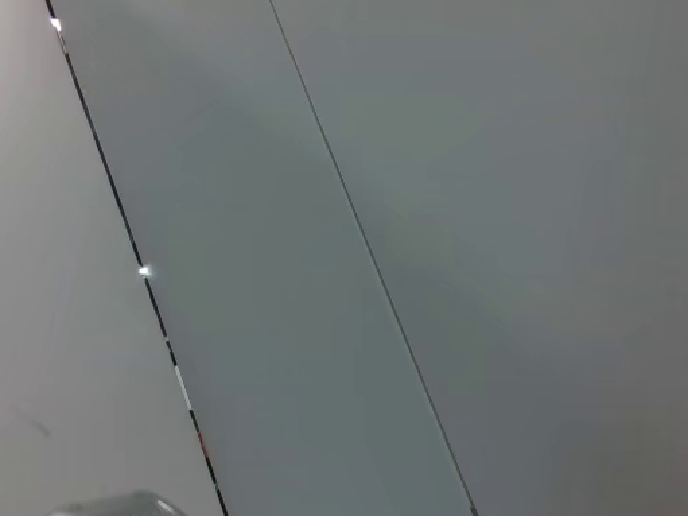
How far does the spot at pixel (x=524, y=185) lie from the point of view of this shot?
Approx. 570 mm

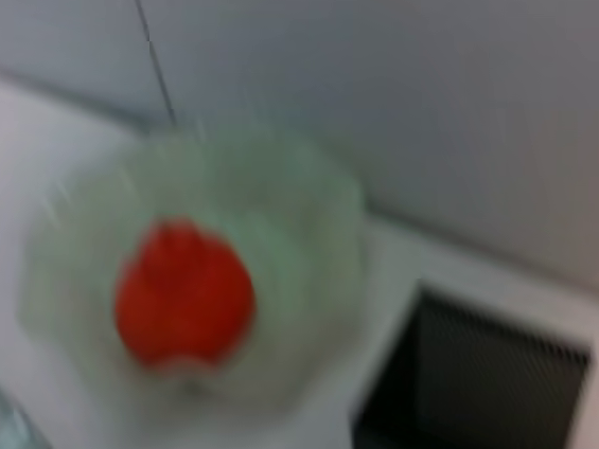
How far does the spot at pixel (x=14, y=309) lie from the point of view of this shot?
Approx. 426 mm

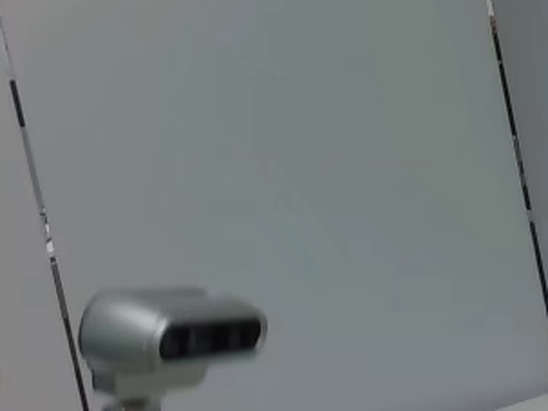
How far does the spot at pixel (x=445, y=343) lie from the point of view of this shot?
Approx. 959 mm

